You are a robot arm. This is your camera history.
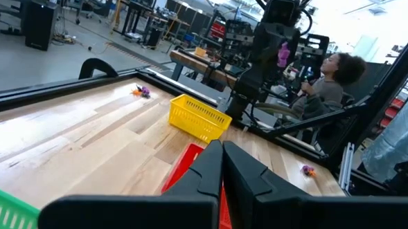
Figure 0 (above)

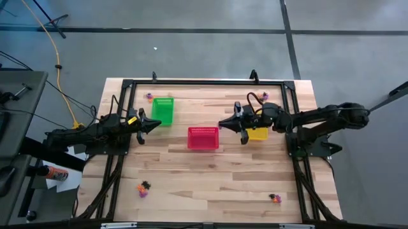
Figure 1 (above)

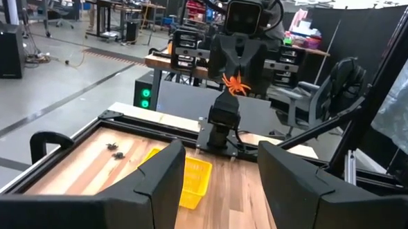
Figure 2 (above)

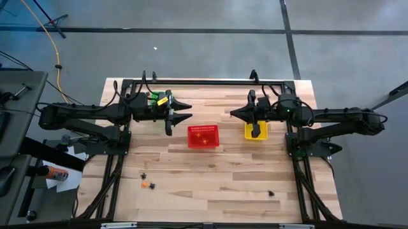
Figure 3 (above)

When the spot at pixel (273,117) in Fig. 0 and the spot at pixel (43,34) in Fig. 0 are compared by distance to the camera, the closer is the spot at pixel (273,117) in Fig. 0.
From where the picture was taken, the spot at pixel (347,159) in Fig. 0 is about 0.691 m away.
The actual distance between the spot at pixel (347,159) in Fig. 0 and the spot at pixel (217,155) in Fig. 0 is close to 0.758 m.
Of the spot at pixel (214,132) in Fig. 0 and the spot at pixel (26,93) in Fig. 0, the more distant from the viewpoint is the spot at pixel (214,132) in Fig. 0.
